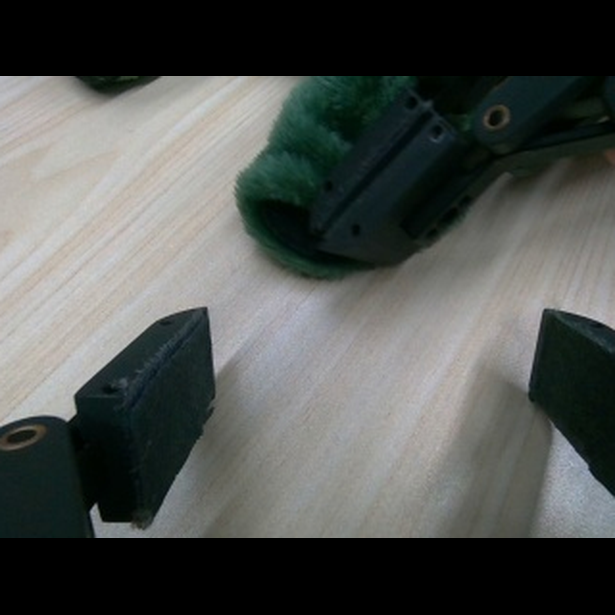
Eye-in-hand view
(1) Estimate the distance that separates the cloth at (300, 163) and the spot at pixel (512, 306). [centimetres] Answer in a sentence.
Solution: Measured point to point, the cloth at (300, 163) and the spot at pixel (512, 306) are 6.8 cm apart.
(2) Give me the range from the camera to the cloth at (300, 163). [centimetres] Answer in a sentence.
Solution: Seen from the camera, the cloth at (300, 163) lies at a depth of 10.0 cm.
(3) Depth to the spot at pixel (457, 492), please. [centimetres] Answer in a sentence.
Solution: The spot at pixel (457, 492) lies at roughly 9.1 cm from the camera.
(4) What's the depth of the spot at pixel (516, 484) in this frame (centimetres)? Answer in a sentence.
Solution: In camera coordinates, the spot at pixel (516, 484) has a depth of 9.0 cm.
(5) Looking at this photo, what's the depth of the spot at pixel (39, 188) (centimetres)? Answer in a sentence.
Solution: Measured from the camera, the spot at pixel (39, 188) is 14.2 cm away.
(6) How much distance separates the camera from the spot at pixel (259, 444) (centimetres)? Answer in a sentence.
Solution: The spot at pixel (259, 444) appears at a camera distance of 9.9 cm.
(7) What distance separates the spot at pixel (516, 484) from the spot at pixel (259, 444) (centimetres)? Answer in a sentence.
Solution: The vector from the spot at pixel (516, 484) to the spot at pixel (259, 444) has a length of 5.9 cm.
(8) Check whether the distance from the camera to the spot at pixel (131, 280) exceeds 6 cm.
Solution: yes
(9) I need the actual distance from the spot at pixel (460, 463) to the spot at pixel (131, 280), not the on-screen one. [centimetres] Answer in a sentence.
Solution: Going straight from the spot at pixel (460, 463) to the spot at pixel (131, 280) covers 10.0 cm.
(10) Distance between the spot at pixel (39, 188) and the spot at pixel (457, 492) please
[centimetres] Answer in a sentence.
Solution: The estimated distance from the spot at pixel (457, 492) to the spot at pixel (39, 188) is 15.4 cm.
